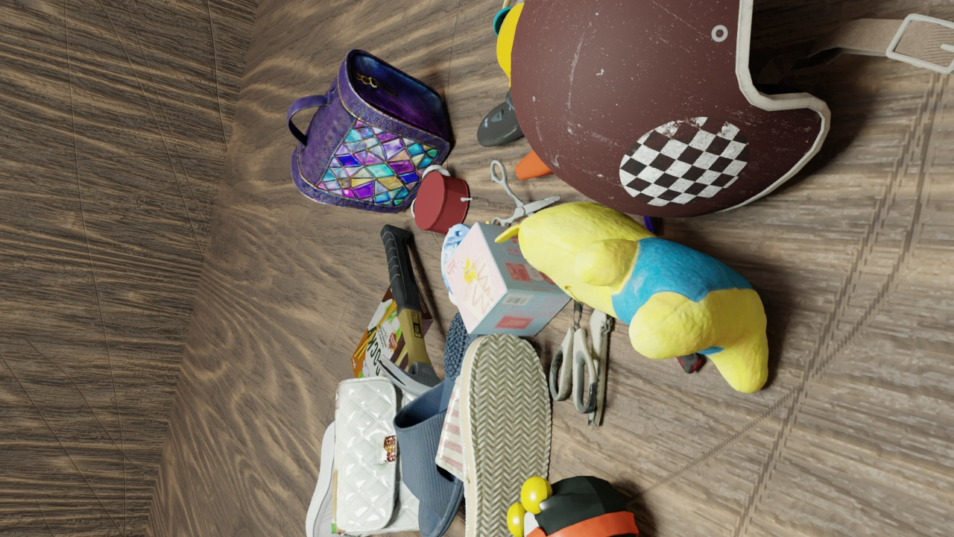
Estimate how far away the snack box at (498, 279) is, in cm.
73.7
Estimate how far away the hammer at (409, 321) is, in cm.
93.8
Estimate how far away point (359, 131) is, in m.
0.958
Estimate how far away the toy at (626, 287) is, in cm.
54.2
